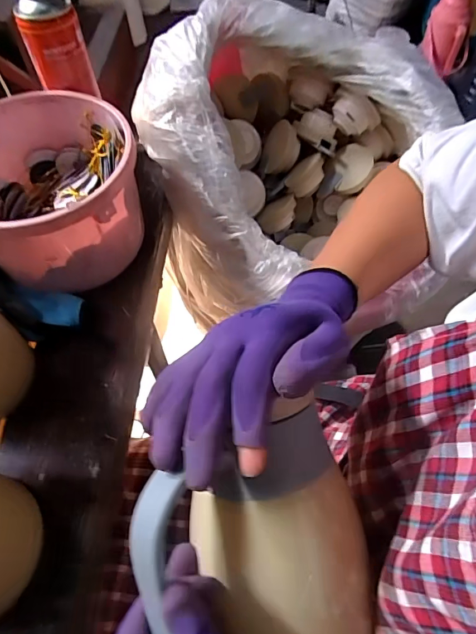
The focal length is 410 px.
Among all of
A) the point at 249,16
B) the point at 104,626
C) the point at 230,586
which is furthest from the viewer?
the point at 249,16

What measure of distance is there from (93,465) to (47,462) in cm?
5.0

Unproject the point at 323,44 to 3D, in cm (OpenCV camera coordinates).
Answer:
(12.1, -38.1, 65.3)

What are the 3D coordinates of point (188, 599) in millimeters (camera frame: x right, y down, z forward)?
(-27, 152, 197)

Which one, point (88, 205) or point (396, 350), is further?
point (88, 205)

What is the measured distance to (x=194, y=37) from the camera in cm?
63.1

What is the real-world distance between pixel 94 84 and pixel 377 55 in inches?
15.36

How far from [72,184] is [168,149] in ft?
0.476

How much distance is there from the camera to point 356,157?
0.762m

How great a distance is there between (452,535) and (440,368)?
101 millimetres

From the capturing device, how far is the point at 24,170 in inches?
23.12

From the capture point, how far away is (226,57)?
0.801 m

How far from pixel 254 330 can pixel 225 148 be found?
1.414 feet

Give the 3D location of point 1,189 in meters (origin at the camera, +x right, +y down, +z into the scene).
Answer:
(-0.317, -0.164, 0.570)

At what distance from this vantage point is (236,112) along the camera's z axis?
778 millimetres

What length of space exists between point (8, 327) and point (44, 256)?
0.293 ft

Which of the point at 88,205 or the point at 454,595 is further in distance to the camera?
the point at 88,205

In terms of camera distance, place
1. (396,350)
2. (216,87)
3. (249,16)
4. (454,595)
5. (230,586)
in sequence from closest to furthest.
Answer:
(454,595) → (230,586) → (396,350) → (249,16) → (216,87)

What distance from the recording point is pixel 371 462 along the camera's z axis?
0.950ft

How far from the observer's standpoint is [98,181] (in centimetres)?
54.6

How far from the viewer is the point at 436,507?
0.764 feet

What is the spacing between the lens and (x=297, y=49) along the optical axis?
0.660 m
